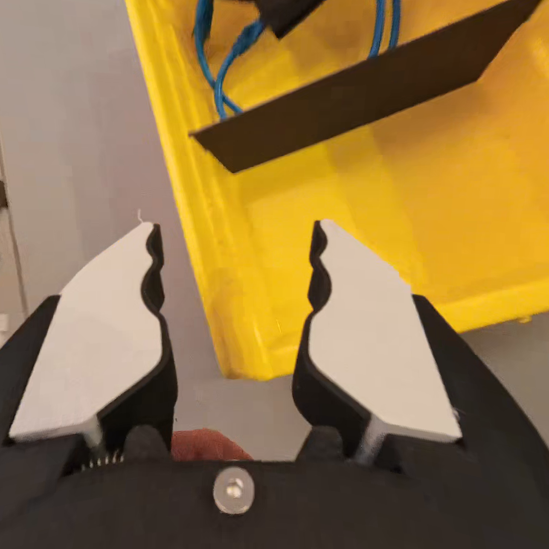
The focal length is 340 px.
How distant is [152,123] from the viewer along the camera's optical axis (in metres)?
0.287

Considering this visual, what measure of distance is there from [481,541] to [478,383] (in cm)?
3.0

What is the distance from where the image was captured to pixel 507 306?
180 mm

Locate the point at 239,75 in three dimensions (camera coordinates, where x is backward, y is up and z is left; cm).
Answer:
(-27.5, 16.8, 3.0)

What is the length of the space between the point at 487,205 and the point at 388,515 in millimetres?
242

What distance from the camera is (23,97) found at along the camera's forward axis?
0.312 meters

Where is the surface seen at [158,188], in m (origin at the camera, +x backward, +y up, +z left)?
(-0.281, 0.075, 0.101)

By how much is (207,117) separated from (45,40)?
0.763 ft

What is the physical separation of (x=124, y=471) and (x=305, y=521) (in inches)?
1.04

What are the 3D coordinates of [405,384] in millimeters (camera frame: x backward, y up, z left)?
(-73, -21, -25)

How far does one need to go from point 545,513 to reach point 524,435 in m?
0.012

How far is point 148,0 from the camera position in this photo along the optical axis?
206 millimetres

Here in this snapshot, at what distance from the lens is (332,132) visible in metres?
0.251

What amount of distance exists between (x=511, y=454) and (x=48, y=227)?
0.348m

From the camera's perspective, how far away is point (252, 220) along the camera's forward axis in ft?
0.863

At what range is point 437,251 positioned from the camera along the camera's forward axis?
24.5cm

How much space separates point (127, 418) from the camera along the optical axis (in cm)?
6.5

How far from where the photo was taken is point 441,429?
0.066 m
